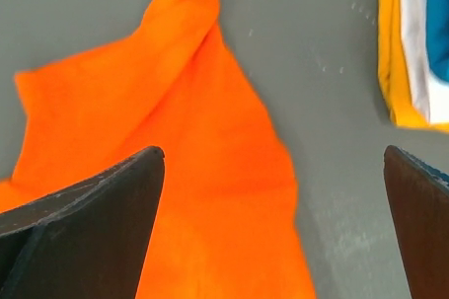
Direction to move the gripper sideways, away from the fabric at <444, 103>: left.
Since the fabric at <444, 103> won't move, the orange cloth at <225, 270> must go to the right in the image to meet it.
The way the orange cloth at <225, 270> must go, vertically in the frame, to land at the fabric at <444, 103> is up.
